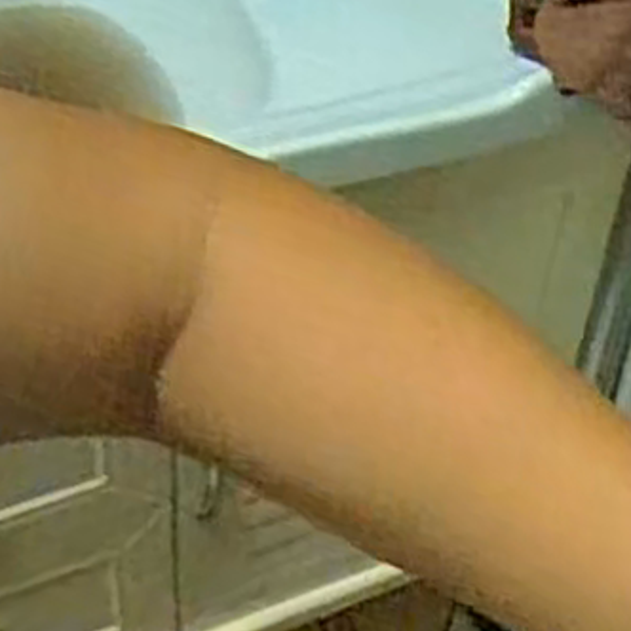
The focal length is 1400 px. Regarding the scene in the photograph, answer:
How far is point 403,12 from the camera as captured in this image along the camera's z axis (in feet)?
3.384

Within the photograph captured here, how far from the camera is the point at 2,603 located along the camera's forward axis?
41.25 inches

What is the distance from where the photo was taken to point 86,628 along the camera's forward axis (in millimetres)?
1110

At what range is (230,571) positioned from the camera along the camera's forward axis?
116.8 centimetres

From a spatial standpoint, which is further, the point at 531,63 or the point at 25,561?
the point at 25,561

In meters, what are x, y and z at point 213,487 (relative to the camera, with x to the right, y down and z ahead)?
(-0.074, 0.125, 1.046)

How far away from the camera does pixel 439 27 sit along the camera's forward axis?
99.9 cm

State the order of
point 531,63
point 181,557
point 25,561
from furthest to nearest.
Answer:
point 181,557 → point 25,561 → point 531,63

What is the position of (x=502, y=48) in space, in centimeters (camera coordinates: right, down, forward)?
(12.9, -18.5, 95.2)

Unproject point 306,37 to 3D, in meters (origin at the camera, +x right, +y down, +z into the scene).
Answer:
(-0.007, -0.208, 1.035)

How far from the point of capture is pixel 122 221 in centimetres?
35.0

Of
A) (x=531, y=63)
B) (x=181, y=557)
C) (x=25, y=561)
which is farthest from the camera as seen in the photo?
(x=181, y=557)

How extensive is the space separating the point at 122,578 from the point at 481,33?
49.4cm

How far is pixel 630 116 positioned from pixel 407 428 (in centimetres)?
61.0

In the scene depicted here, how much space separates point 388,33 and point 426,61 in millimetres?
57

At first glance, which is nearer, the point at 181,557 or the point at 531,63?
the point at 531,63

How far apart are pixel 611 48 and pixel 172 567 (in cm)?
53.1

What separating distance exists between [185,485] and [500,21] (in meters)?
0.408

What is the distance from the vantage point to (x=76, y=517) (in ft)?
3.384

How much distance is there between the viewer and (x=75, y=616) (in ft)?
3.594

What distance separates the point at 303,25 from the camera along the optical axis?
1037mm

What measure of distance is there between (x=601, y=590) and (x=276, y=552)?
87.1 cm
